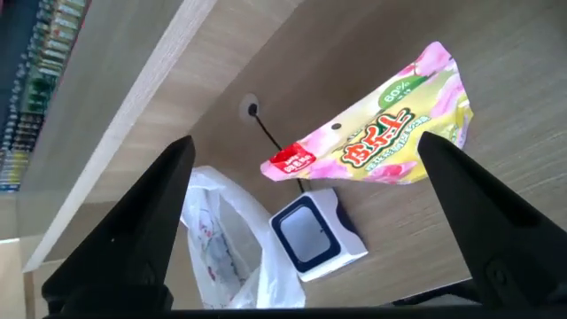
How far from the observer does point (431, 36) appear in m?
0.349

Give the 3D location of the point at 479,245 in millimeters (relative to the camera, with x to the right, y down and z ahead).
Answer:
(60, 27, 88)

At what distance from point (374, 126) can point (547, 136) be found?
0.648 feet

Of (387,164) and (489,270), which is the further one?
(387,164)

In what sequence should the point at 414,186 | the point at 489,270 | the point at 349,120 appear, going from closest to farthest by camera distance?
the point at 489,270 → the point at 349,120 → the point at 414,186

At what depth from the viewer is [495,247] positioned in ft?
0.265

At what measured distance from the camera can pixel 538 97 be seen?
300 mm

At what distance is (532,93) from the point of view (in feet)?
0.991

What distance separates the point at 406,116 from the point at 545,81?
0.174m

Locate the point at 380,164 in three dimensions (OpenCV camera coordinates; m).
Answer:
(0.101, 0.008, 0.301)

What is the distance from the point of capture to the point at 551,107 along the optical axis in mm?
297

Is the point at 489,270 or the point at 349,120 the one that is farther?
the point at 349,120

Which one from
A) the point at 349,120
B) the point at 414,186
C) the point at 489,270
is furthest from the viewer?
the point at 414,186

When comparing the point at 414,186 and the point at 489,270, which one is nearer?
the point at 489,270

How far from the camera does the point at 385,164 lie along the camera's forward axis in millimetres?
303

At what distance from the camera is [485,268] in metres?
0.086

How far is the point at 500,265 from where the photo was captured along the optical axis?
0.079m

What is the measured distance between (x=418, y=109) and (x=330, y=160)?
9.1 centimetres

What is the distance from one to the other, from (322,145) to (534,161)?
9.04 inches

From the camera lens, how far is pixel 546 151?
11.70 inches

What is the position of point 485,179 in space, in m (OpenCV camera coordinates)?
(0.063, 0.007, 0.089)

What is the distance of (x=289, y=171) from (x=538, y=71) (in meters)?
0.278

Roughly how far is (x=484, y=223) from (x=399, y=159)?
0.225 metres
